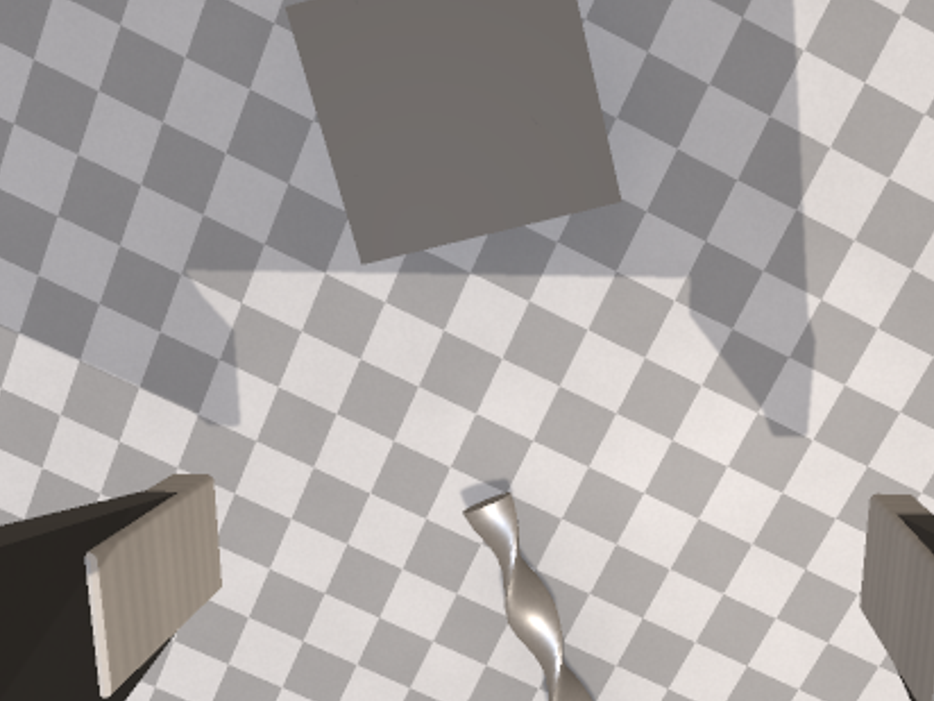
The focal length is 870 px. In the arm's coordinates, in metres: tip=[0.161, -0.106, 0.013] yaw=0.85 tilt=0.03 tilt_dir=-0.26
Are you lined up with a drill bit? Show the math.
Drill bit: at (547, 649)
Going straight down, the gripper lands at: (553, 455)
Error right in the image ≈ -0.001 m
Error up in the image ≈ -0.037 m
Image right, in the arm's axes = (cos(yaw), sin(yaw)) = (cos(0.85), sin(0.85)) = (0.660, 0.751)
Image up, in the arm's axes = (-sin(yaw), cos(yaw)) = (-0.751, 0.660)
Move = error right * image right + error up * image up = -0.001 * (0.660, 0.751) + (-0.037) * (-0.751, 0.660) = (0.027, -0.025) m
New position = tip + move = (0.161, -0.106) + (0.027, -0.025) = (0.188, -0.131) m
Length of the move = sqrt(0.027^2 + (-0.025)^2) = 0.037 m
Lined up (within 0.02 m)? 0.037 >= 0.02, so no
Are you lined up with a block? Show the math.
Block: at (454, 114)
Going straight down, the gripper lands at: (553, 455)
Error right in the image ≈ -0.014 m
Error up in the image ≈ 0.062 m
Image right, in the arm's axes = (cos(yaw), sin(yaw)) = (cos(0.85), sin(0.85)) = (0.660, 0.751)
Image up, in the arm's axes = (-sin(yaw), cos(yaw)) = (-0.751, 0.660)
Move = error right * image right + error up * image up = -0.014 * (0.660, 0.751) + 0.062 * (-0.751, 0.660) = (-0.056, 0.030) m
New position = tip + move = (0.161, -0.106) + (-0.056, 0.030) = (0.105, -0.076) m
Length of the move = sqrt((-0.056)^2 + 0.030^2) = 0.064 m
Lined up (within 0.02 m)? 0.064 >= 0.02, so no
